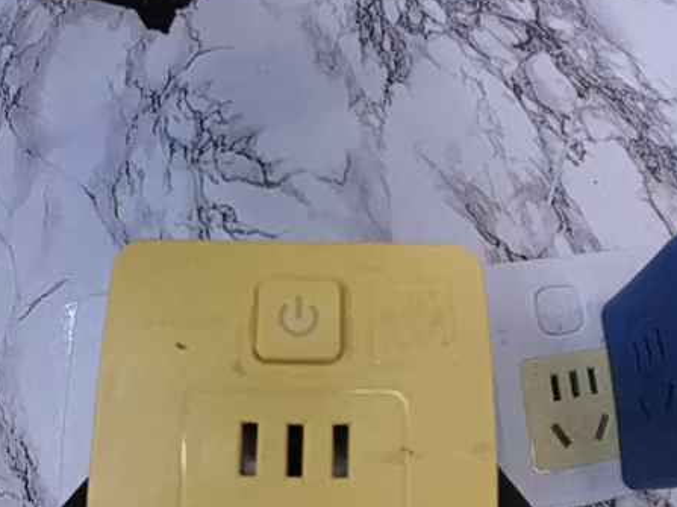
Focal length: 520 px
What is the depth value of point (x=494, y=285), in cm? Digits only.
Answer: 15.8
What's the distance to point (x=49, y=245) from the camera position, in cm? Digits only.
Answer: 20.3
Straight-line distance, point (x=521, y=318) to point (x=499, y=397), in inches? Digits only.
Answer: 1.0
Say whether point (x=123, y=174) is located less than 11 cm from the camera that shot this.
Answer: no
